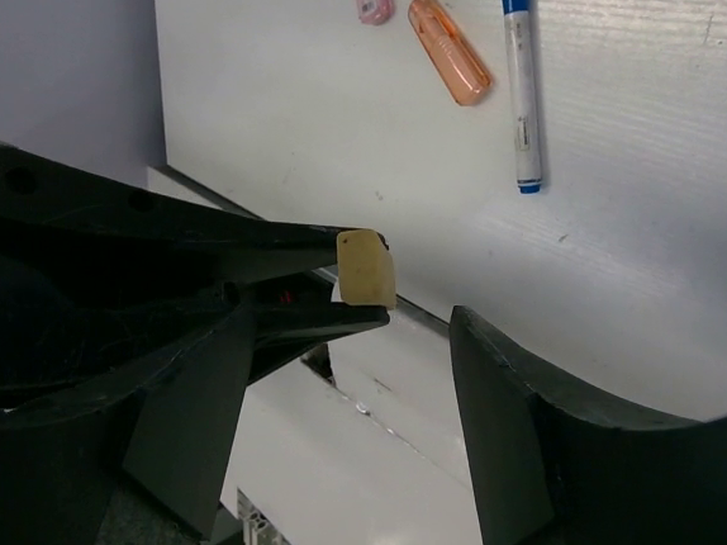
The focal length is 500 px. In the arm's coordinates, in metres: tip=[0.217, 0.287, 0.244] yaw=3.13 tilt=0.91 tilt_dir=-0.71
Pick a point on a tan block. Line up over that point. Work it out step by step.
Tan block: at (366, 268)
Going straight down, the gripper lands at: (387, 300)
Error right in the image ~ -0.008 m
Error up in the image ~ 0.010 m
Image right, in the arm's axes = (cos(yaw), sin(yaw)) = (cos(3.13), sin(3.13)) = (-1.000, 0.012)
Image up, in the arm's axes = (-sin(yaw), cos(yaw)) = (-0.012, -1.000)
Move = error right * image right + error up * image up = -0.008 * (-1.000, 0.012) + 0.010 * (-0.012, -1.000) = (0.008, -0.010) m
Goal = tip + move = (0.217, 0.287) + (0.008, -0.010) = (0.225, 0.277) m
Length of the move = sqrt(0.008**2 + (-0.010)**2) = 0.013 m
Lined up to begin with (within 0.02 m)? 0.013 < 0.02, so yes
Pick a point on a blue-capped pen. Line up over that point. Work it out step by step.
Blue-capped pen: at (519, 72)
Going straight down, the gripper lands at: (387, 300)
Error right in the image ~ -0.069 m, after correcting for the viewing angle (in raw pixels, the point is right of the landing spot)
Error up in the image ~ 0.071 m
Image right, in the arm's axes = (cos(yaw), sin(yaw)) = (cos(3.13), sin(3.13)) = (-1.000, 0.012)
Image up, in the arm's axes = (-sin(yaw), cos(yaw)) = (-0.012, -1.000)
Move = error right * image right + error up * image up = -0.069 * (-1.000, 0.012) + 0.071 * (-0.012, -1.000) = (0.068, -0.072) m
Goal = tip + move = (0.217, 0.287) + (0.068, -0.072) = (0.285, 0.215) m
Length of the move = sqrt(0.068**2 + (-0.072)**2) = 0.099 m
Lined up to begin with (within 0.02 m)? 0.099 >= 0.02, so no
